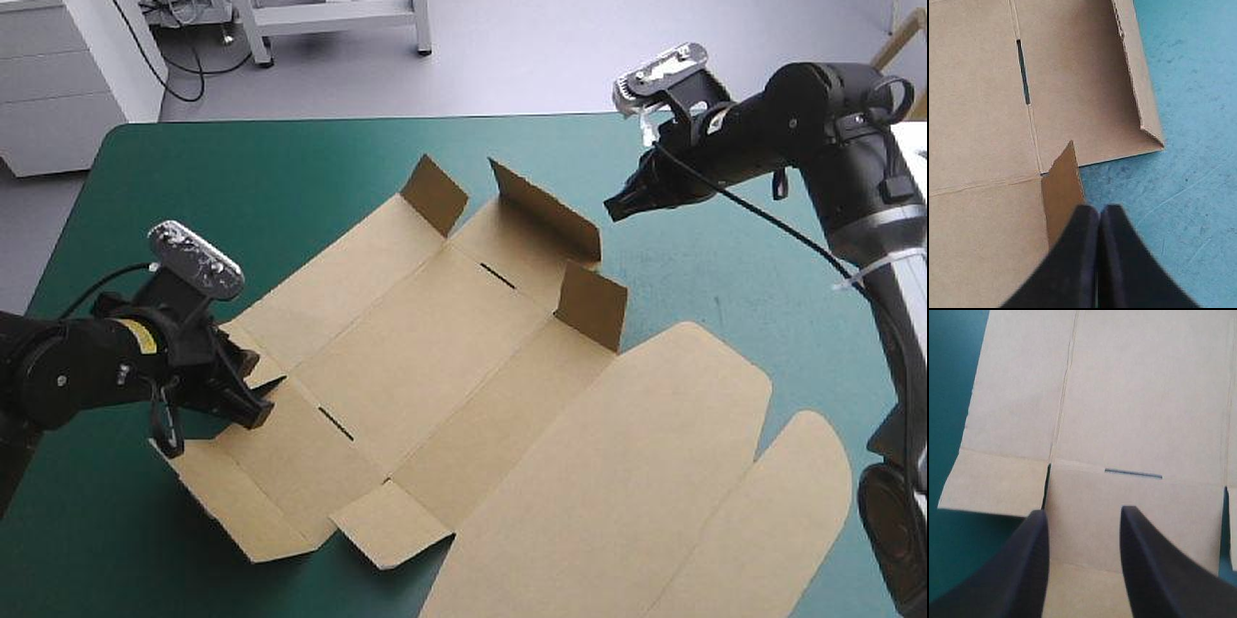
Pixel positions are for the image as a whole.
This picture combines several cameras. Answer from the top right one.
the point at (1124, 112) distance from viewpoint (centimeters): 38
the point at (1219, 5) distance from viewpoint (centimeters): 40
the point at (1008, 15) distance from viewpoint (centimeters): 40
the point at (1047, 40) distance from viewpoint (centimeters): 40
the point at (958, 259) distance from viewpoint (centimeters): 36
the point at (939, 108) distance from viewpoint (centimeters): 39
